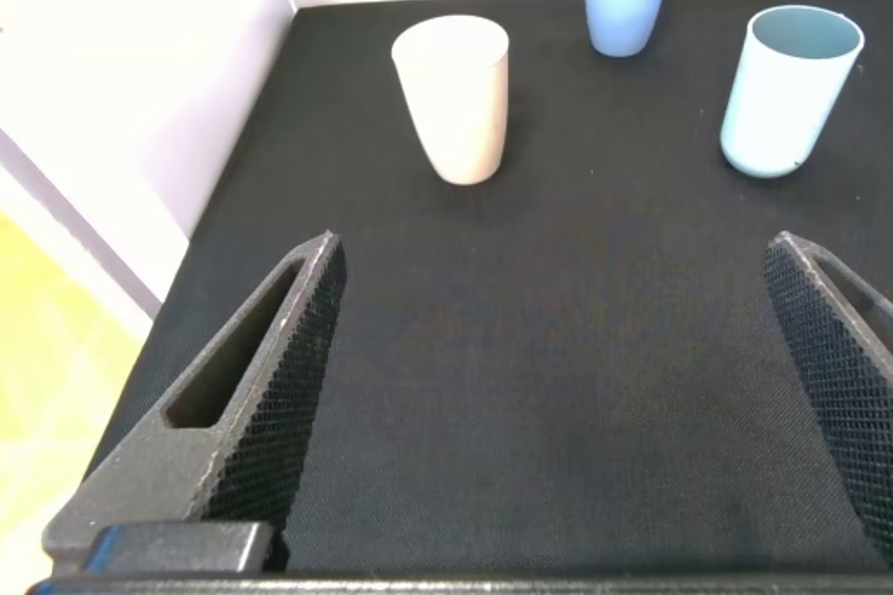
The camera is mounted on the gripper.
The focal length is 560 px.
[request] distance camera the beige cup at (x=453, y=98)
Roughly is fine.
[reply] roughly 37 centimeters
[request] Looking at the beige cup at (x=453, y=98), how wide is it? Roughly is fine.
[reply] roughly 7 centimeters
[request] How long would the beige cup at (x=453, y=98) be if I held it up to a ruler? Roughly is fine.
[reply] roughly 12 centimeters
